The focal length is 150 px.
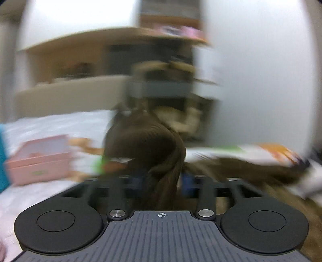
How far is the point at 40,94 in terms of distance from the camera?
3.769ft

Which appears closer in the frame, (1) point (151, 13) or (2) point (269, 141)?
(2) point (269, 141)

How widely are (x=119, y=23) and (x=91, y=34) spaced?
1.113 feet

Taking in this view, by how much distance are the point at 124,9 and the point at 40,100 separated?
4.219 ft

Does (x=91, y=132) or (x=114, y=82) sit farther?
(x=114, y=82)

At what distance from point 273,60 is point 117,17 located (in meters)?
1.452

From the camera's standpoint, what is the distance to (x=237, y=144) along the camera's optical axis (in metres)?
1.278

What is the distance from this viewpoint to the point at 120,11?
1.119 metres

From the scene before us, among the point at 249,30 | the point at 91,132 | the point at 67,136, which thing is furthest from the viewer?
the point at 249,30

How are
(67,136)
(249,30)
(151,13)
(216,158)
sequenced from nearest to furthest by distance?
(216,158) → (67,136) → (249,30) → (151,13)

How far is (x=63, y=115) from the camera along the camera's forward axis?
3.693 feet

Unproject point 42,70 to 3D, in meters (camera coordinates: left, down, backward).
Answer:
(1.679, -0.895, -1.483)

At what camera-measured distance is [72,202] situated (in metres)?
0.059

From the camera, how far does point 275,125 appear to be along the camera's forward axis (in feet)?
2.655

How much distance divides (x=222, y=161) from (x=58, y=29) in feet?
6.201

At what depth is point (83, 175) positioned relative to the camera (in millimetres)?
319

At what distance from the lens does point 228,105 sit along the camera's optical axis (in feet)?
4.548

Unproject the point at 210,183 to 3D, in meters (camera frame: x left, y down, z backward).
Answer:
(-0.031, 0.032, -0.090)

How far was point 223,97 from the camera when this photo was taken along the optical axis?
146.5cm

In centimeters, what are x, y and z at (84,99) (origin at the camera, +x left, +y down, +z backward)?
(72.3, -32.3, -125.0)

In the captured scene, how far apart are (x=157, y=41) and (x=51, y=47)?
58.71 inches

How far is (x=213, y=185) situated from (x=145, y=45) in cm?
188.7

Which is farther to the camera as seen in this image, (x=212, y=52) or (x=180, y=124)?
(x=212, y=52)
